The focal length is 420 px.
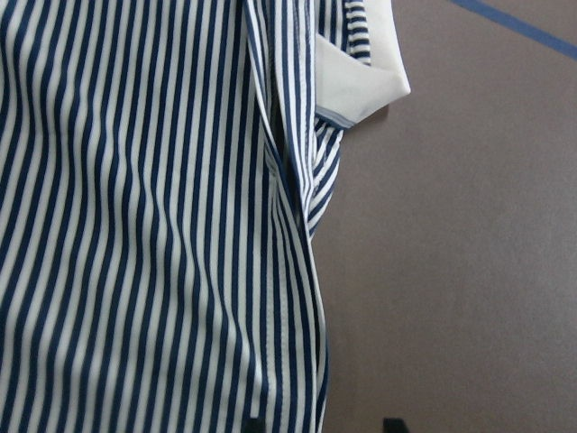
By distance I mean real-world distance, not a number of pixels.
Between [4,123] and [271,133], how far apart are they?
0.115 metres

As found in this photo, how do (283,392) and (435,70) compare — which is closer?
(283,392)

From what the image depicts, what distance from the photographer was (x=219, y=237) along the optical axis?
0.617 feet

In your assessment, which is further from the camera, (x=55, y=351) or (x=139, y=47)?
(x=139, y=47)

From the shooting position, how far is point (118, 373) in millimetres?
166

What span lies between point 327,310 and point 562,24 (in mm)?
253

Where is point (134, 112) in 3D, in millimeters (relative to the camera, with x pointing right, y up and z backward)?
(-71, 47, -192)

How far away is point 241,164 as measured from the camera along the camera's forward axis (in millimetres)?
197

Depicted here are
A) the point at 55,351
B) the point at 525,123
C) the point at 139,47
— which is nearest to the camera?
the point at 55,351

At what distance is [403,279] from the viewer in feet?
0.692

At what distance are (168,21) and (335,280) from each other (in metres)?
0.150

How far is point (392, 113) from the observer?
0.229 meters

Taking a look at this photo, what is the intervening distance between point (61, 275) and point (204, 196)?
0.218ft

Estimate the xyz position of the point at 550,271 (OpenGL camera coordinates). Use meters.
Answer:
(0.147, -0.032, -0.235)

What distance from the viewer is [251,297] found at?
186mm

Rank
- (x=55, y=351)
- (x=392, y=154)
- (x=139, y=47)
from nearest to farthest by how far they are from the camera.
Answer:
1. (x=55, y=351)
2. (x=139, y=47)
3. (x=392, y=154)

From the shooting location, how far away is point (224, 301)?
182 mm

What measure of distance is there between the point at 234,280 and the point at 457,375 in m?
0.122

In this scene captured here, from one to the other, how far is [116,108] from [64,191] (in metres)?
0.044

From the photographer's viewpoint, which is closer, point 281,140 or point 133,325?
point 133,325

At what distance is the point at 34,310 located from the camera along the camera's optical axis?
0.531 feet

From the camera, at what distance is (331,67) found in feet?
0.697

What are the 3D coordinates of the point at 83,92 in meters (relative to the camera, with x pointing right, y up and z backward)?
(-0.092, 0.055, -0.186)
